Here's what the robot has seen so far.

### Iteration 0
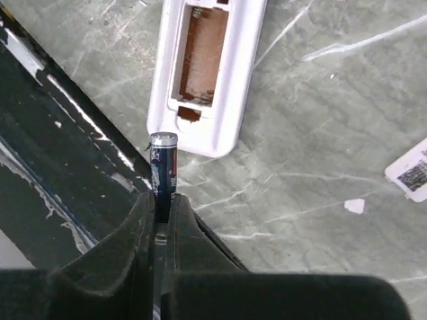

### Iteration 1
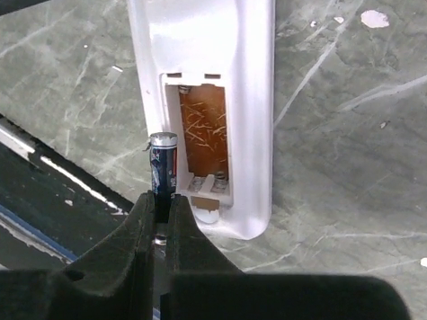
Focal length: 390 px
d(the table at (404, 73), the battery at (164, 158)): 3.3 inches.
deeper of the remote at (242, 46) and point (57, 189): Point (57, 189).
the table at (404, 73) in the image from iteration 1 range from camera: 5.3 inches.
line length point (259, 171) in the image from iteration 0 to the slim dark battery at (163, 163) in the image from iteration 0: 3.7 inches.
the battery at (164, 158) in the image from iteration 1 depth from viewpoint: 5.3 inches.
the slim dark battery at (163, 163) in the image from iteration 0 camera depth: 5.3 inches.
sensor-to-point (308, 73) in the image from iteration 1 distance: 5.6 inches.
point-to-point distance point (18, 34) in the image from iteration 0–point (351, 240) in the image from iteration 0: 9.0 inches.
